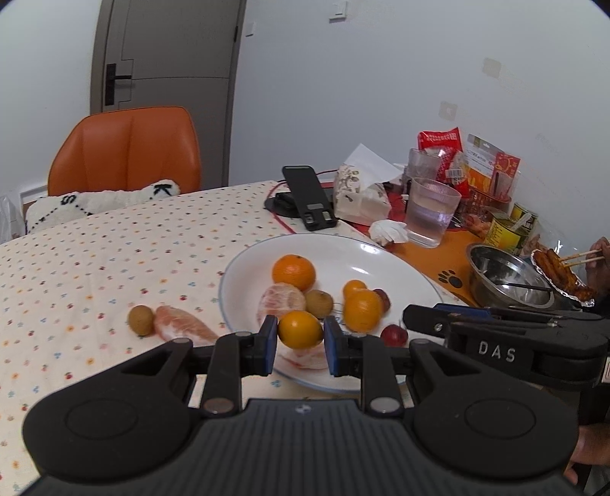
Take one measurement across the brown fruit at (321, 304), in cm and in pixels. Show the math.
True span ≈ 2.5 cm
Opposite edges: (305, 304), (333, 304)
Apparent span = 333 - 305 = 28 px
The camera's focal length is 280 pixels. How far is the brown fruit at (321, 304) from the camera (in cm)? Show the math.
Depth = focal length · true span / apparent span = 280 · 2.5 / 28 = 25.0 cm
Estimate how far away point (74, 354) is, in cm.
17.6
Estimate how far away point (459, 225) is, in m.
0.564
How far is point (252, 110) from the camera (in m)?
1.435
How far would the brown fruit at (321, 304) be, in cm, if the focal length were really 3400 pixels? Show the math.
Depth = focal length · true span / apparent span = 3400 · 2.5 / 28 = 303.6 cm
